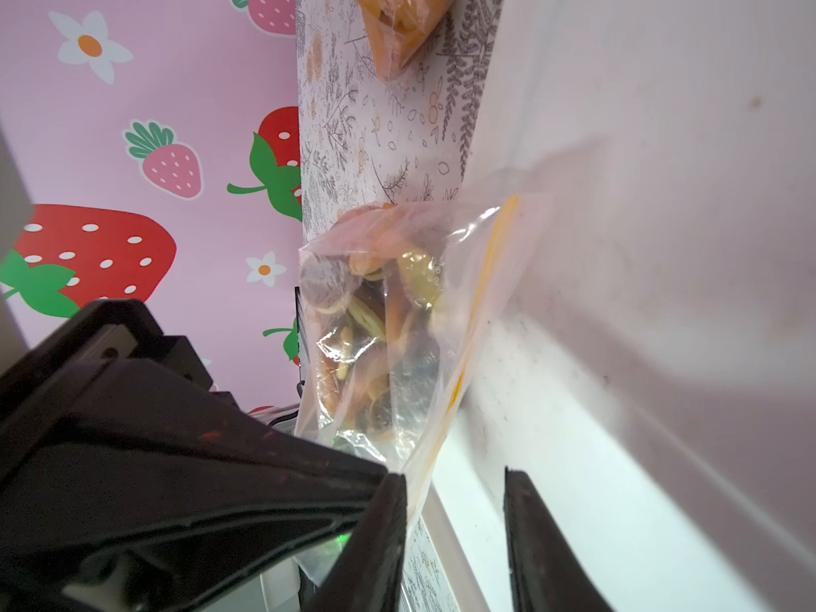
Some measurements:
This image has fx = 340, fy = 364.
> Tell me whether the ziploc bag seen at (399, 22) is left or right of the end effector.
left
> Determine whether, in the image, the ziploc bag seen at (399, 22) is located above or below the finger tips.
above
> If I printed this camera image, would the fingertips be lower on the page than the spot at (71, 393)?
yes
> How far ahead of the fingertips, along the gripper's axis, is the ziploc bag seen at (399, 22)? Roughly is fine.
about 0.12 m
